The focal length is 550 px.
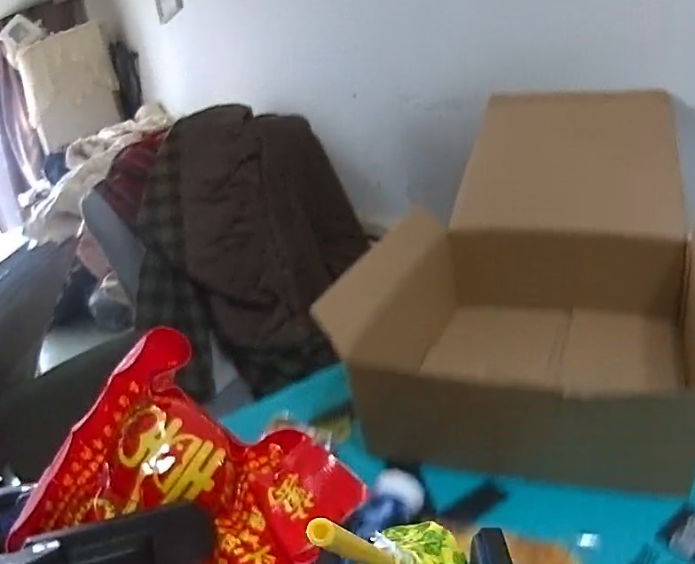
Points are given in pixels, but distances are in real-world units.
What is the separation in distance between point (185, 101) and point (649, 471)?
2.256 meters

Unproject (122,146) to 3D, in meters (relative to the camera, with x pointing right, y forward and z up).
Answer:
(-0.940, 2.114, 0.597)

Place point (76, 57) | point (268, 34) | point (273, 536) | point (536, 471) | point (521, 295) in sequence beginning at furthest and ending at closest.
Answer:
1. point (76, 57)
2. point (268, 34)
3. point (521, 295)
4. point (536, 471)
5. point (273, 536)

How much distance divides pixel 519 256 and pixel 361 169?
2.476ft

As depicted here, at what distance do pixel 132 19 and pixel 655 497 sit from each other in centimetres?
296.1

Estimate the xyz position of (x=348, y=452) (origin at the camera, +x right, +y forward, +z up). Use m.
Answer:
(0.000, 0.393, -0.127)

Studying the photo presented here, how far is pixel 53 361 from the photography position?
5.010ft

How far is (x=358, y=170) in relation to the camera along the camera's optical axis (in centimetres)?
122.7

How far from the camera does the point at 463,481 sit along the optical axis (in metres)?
0.341

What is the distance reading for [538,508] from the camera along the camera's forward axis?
304mm

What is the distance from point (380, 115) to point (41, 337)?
975 millimetres

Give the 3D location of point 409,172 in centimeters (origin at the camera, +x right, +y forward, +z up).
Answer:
(11.8, 107.2, 22.1)

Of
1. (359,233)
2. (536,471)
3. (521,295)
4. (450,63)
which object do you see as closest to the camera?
(536,471)

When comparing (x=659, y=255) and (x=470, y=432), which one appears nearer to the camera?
(x=470, y=432)

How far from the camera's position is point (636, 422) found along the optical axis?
0.266 meters

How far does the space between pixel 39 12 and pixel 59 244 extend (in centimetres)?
258.0

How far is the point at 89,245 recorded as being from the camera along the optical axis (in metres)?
1.656

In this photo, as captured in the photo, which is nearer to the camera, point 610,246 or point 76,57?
point 610,246

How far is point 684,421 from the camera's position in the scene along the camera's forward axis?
0.255m

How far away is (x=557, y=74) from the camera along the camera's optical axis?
687 millimetres

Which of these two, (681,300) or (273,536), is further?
(681,300)

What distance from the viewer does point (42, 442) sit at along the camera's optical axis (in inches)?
37.77

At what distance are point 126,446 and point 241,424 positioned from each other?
311mm
